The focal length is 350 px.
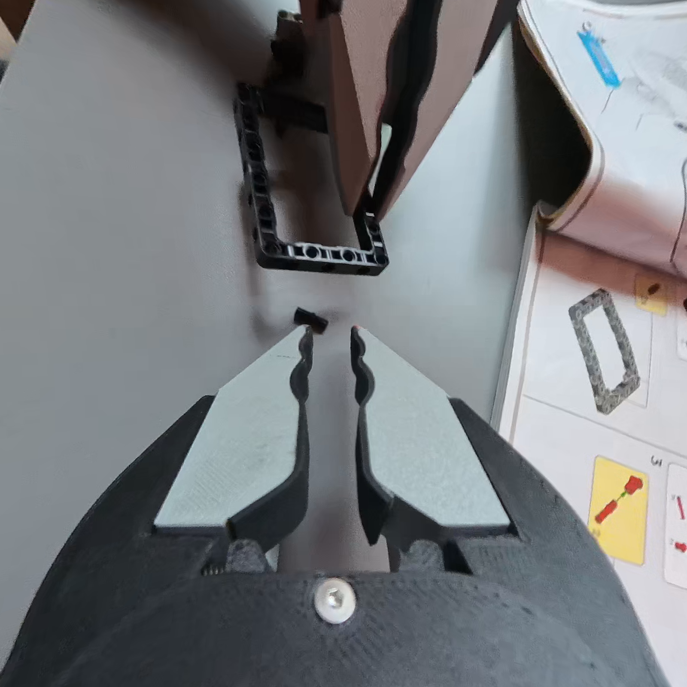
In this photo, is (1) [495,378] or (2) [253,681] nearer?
(2) [253,681]

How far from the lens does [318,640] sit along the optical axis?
0.043 metres

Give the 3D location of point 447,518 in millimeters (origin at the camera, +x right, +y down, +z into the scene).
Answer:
(19, 33, 64)

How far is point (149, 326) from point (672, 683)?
0.272 metres

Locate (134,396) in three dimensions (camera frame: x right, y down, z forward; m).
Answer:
(-0.087, 0.023, 0.139)

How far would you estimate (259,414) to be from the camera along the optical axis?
0.286 feet

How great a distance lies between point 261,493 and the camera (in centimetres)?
6.7

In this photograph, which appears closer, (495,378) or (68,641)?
(68,641)

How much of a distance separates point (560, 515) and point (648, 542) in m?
0.151

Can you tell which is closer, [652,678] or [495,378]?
[652,678]

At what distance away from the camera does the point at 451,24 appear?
0.134 metres

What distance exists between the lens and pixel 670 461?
176mm

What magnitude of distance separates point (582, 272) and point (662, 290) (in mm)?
50

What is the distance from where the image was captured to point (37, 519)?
4.71 inches

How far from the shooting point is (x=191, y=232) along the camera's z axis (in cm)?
16.6

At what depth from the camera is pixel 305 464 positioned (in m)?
0.075

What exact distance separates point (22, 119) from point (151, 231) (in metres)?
0.083

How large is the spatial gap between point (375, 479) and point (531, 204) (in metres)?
0.208

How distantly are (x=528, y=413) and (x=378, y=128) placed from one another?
142 mm

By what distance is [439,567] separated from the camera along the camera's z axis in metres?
0.056

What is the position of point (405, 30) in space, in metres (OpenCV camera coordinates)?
(0.025, -0.128, 0.151)
